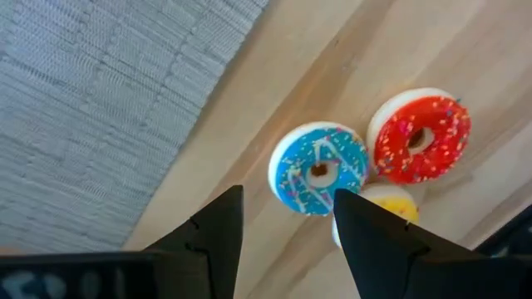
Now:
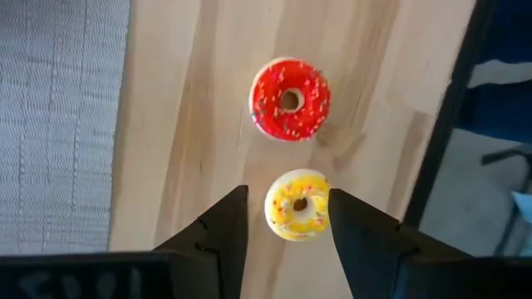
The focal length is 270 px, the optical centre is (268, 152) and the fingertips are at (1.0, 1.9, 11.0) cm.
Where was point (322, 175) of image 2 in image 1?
[414, 202]
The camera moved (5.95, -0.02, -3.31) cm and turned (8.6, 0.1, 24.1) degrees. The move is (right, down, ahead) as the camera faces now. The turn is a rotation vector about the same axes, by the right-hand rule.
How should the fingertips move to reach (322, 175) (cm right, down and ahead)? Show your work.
Same point in image 1: (414, 202)
Lens distortion: small
Without the rotation = (414, 202) rotated by (-8.6, -0.1, -24.1) degrees = (433, 178)
Shift in x = 433 - 322 = 111 px
Pixels from centre = 433 - 268 = 165 px
Depth = (focal length * move right - pixels from centre * move ahead) / shift = (270 * 5.95 - 165 * (-3.31)) / 111 = (1606.5 - (-546.15)) / 111 = 2152.65 / 111 = 19.4 cm
Right of the camera = (x - centre x) * depth / focal length = (322 - 268) * 19.4 / 270 = 3.9 cm
Down from the camera = (y - centre y) * depth / focal length = (175 - 152) * 19.4 / 270 = 1.7 cm
Offset = (right, down, depth) - fingertips = (3.9, 1.7, 19.4) - (1.0, 1.9, 11.0) = (2.9, -0.2, 8.4) cm
Would closing now pinch that exact spot? no
